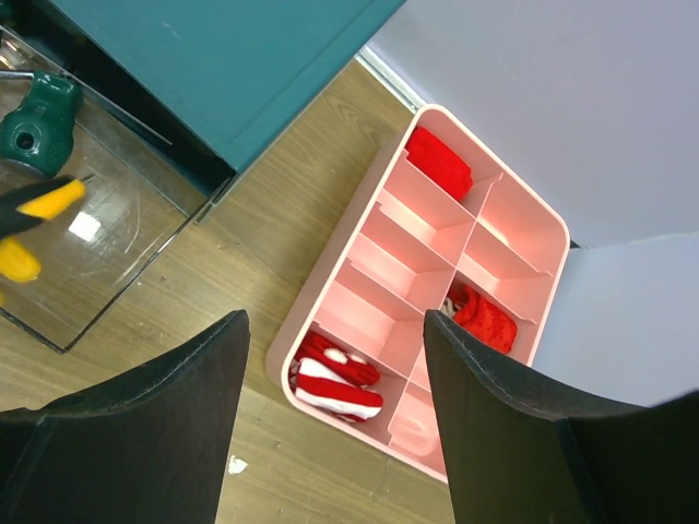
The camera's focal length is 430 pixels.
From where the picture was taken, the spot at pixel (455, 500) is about 10.7 centimeters away.
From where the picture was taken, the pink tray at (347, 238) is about 36.0 centimeters away.
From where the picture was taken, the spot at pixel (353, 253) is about 44.2 centimeters away.
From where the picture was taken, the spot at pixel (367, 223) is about 41.9 centimeters away.
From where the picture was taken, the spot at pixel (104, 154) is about 34.9 centimeters away.
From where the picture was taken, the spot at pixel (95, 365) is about 33.2 centimeters away.
